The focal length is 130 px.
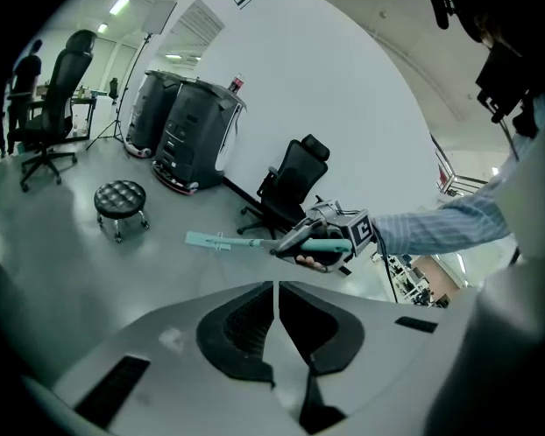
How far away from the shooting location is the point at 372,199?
1429mm

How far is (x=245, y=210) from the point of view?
5.324ft

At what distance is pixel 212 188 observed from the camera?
1.641m

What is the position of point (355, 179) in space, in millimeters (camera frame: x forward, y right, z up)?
(1406, 995, 460)

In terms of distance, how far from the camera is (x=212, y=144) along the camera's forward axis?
1170 mm

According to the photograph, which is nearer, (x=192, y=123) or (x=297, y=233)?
(x=297, y=233)

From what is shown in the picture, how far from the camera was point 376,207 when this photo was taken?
145.4cm

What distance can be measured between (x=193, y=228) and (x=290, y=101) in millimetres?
1694

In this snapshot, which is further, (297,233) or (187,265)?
(187,265)

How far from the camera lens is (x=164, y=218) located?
35.57 inches

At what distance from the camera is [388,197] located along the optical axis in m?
1.360

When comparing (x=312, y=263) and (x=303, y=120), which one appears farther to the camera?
(x=303, y=120)

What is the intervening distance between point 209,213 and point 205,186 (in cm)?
44.8

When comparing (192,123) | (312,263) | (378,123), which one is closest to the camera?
(312,263)

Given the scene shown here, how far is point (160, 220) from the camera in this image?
87.3cm

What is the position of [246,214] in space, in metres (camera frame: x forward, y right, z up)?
(1.653, -0.327, 0.039)

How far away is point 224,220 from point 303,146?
3.834 feet

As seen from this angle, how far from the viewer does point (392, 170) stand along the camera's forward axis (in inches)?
48.41

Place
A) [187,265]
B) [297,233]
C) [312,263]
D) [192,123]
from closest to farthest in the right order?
1. [312,263]
2. [297,233]
3. [187,265]
4. [192,123]

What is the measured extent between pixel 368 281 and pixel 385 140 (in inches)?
106.37

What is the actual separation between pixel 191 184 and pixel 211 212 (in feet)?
1.214

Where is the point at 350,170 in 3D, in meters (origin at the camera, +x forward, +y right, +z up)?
(1.383, 0.916, 0.567)

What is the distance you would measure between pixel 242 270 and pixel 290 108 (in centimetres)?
177.1
